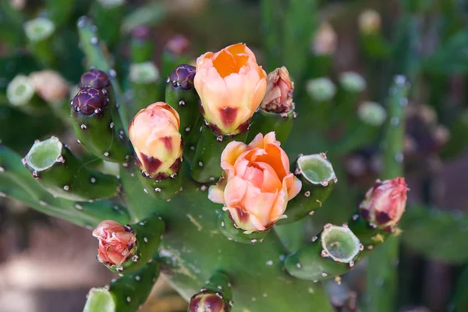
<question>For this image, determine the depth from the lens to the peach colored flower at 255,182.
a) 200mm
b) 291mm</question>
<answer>b</answer>
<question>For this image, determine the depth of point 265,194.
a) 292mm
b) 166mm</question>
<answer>a</answer>
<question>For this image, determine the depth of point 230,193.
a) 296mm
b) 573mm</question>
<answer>a</answer>
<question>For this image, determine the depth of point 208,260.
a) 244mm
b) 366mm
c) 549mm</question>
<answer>b</answer>
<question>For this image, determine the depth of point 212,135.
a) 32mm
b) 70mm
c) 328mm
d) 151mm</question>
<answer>c</answer>
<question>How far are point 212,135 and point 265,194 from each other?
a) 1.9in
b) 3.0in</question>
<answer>a</answer>
